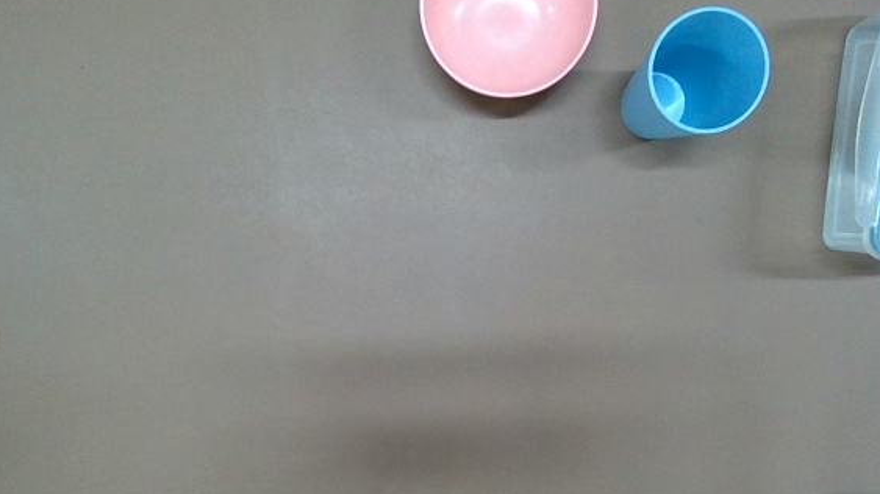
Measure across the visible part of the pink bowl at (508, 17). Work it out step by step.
Actual size ~ 13.3 cm
Opposite edges: (422, 24), (594, 24)
Size in pixels = 594 - 422 = 172 px
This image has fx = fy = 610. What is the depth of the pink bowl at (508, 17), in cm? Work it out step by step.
Distance from the camera = focal length * actual size / size in pixels = 610 * 13.3 / 172 = 47.2 cm
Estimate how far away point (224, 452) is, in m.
0.563
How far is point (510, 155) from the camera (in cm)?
52.3
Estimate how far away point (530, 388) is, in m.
0.551
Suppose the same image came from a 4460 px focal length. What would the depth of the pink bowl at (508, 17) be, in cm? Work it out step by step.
Distance from the camera = focal length * actual size / size in pixels = 4460 * 13.3 / 172 = 344.9 cm
